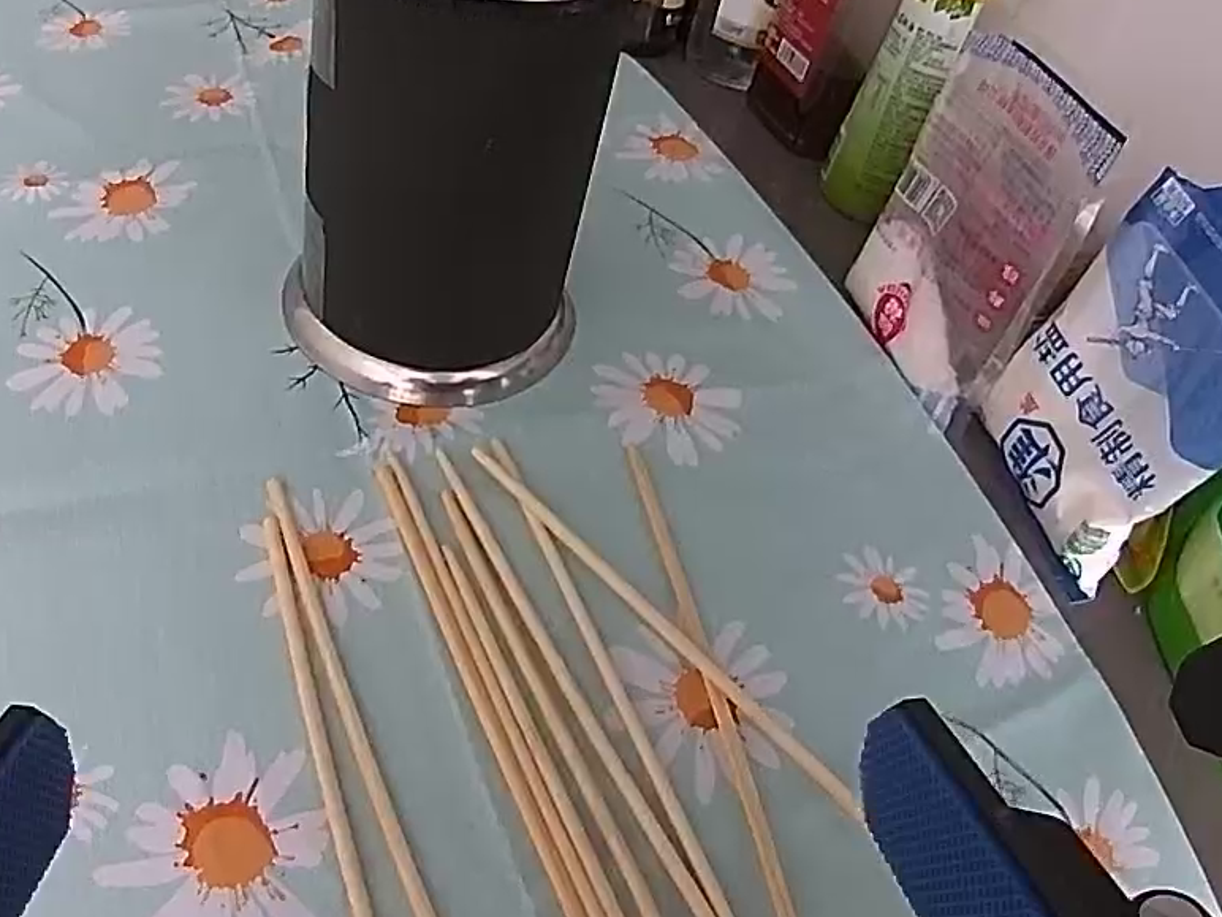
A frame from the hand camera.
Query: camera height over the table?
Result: About 10.7 inches
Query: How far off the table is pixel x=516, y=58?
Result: About 5.5 inches
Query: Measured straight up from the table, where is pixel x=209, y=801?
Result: About 0.0 inches
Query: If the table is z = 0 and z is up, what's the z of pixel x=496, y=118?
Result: About 4.7 inches
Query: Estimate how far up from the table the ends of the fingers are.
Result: About 5.9 inches
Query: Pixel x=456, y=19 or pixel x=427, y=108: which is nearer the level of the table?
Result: Pixel x=427, y=108
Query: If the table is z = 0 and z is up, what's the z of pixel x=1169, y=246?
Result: About 4.8 inches
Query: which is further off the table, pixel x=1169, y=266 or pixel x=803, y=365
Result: Pixel x=1169, y=266
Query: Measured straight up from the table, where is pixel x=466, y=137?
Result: About 4.4 inches
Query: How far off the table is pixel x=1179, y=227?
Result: About 5.1 inches
